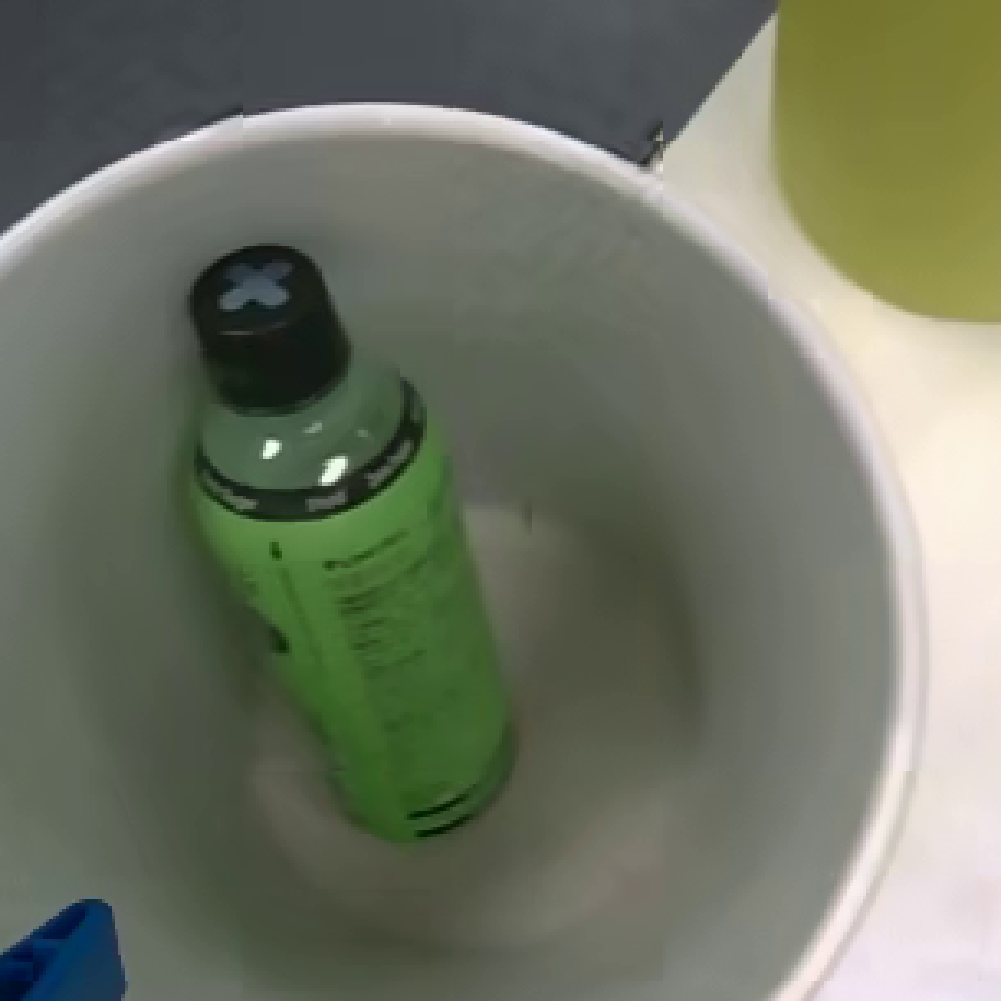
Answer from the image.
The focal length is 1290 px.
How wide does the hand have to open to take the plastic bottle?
0.058 meters
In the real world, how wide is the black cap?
0.028 meters
